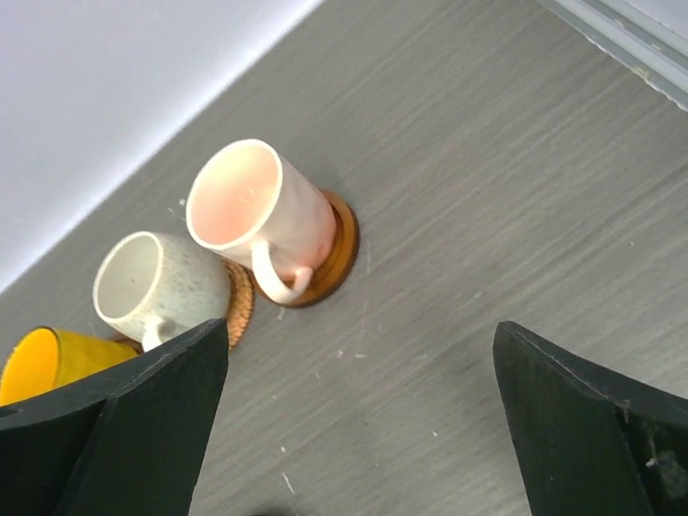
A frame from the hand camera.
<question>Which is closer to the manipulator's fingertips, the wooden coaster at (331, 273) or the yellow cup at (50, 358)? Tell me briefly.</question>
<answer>The answer is the wooden coaster.</answer>
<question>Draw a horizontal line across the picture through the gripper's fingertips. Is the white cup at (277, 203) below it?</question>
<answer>No.</answer>
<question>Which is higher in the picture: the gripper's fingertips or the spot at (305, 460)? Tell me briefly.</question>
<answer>In the picture, the gripper's fingertips appear higher than the spot at (305, 460).</answer>
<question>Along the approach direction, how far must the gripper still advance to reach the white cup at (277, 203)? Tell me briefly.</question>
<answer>It's 151 millimetres.</answer>
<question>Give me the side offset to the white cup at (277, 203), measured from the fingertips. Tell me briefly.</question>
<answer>My estimate is 57 millimetres to the left.</answer>
